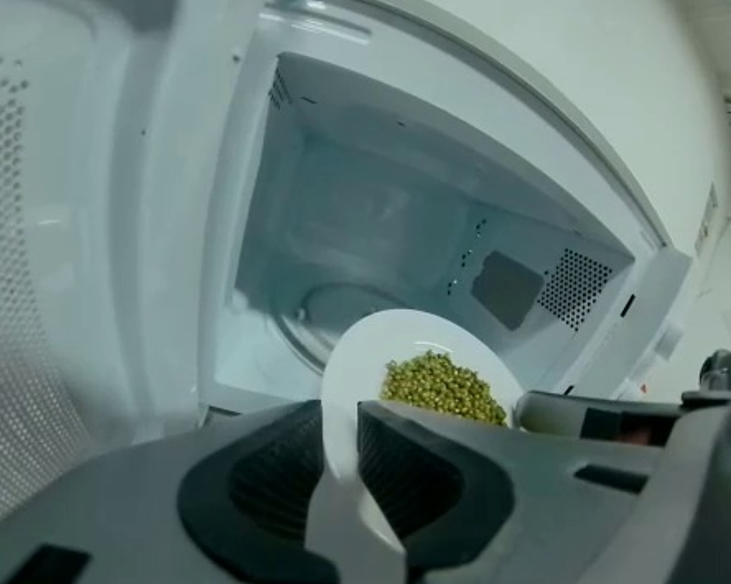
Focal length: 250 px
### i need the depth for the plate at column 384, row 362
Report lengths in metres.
0.142

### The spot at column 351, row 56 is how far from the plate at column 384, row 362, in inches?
5.9

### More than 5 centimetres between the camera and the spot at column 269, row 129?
yes

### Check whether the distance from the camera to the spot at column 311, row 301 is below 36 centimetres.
yes

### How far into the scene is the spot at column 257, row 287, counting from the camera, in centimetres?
23.7

